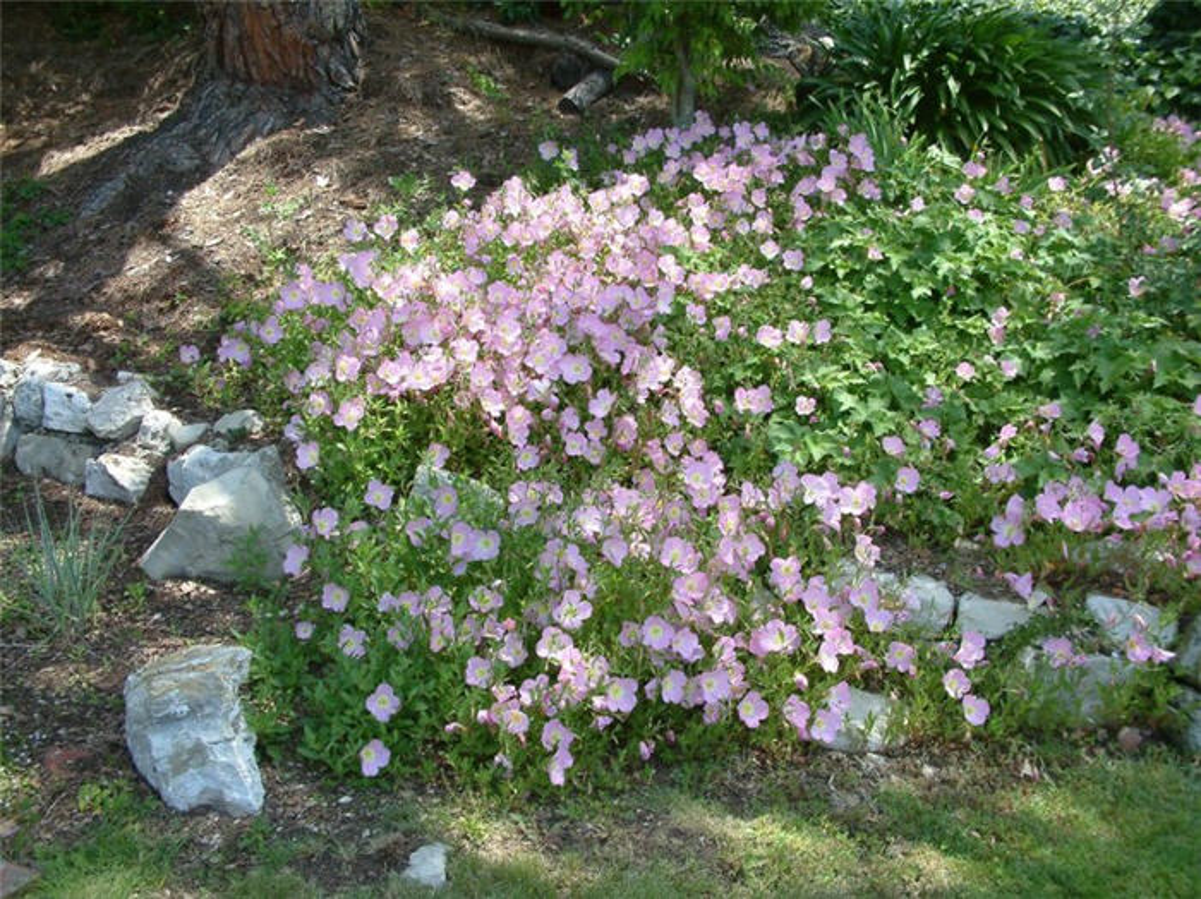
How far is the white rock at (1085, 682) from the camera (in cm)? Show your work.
Edge pixels: (1022, 663), (1135, 672)
Actual size ≈ 33.2 cm
Apparent size = √((1135 - 1022)² + (672 - 663)²) = 113 px
Focal length ≈ 1230 px
Depth = focal length · actual size / apparent size = 1230 · 33.2 / 113 = 361.4 cm
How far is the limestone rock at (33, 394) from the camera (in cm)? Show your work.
Edge pixels: (66, 362), (21, 423)
Actual size ≈ 30.9 cm
Apparent size = √((66 - 21)² + (423 - 362)²) = 76 px
Depth = focal length · actual size / apparent size = 1230 · 30.9 / 76 = 500.1 cm
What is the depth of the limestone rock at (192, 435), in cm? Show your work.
Edge pixels: (171, 444), (208, 423)
Actual size ≈ 16.4 cm
Apparent size = √((208 - 171)² + (444 - 423)²) = 43 px
Depth = focal length · actual size / apparent size = 1230 · 16.4 / 43 = 469.1 cm
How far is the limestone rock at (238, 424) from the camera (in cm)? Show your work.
Edge pixels: (213, 423), (264, 425)
Actual size ≈ 19.6 cm
Apparent size = √((264 - 213)² + (425 - 423)²) = 51 px
Depth = focal length · actual size / apparent size = 1230 · 19.6 / 51 = 472.7 cm
